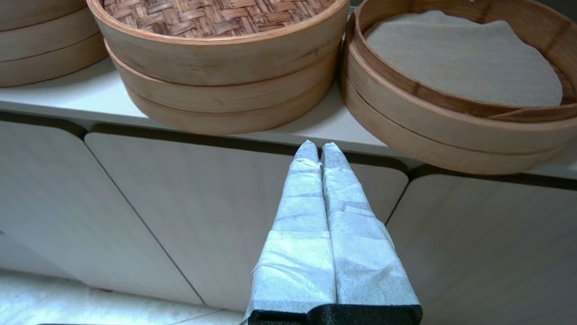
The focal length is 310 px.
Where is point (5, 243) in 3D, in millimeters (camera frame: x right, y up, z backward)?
(-802, -230, -875)

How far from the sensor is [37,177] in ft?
1.665

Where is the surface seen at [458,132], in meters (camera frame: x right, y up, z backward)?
(0.146, 0.025, -0.263)

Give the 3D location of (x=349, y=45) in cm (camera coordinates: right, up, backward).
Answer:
(6.4, 12.3, -32.6)

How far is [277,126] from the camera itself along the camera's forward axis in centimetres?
34.1

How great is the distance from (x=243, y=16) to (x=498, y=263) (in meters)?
0.513

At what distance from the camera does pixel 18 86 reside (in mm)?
387

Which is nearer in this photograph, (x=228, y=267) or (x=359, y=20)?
(x=359, y=20)

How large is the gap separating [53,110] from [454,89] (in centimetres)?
46.2

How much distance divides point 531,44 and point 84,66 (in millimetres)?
568

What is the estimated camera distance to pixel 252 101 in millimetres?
300

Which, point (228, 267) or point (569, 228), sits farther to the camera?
point (228, 267)

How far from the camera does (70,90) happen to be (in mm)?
382

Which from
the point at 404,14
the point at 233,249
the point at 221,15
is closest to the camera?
the point at 221,15

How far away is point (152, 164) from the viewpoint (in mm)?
420

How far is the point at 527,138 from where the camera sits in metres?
0.256

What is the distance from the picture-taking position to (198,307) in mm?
1063

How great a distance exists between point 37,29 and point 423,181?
1.538 ft

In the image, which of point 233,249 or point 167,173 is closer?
point 167,173

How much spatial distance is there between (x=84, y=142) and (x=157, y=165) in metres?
0.098

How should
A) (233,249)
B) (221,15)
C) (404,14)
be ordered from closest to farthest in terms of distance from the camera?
(221,15) < (404,14) < (233,249)

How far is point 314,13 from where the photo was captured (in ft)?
0.975

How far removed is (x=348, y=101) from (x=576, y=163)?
23.7cm
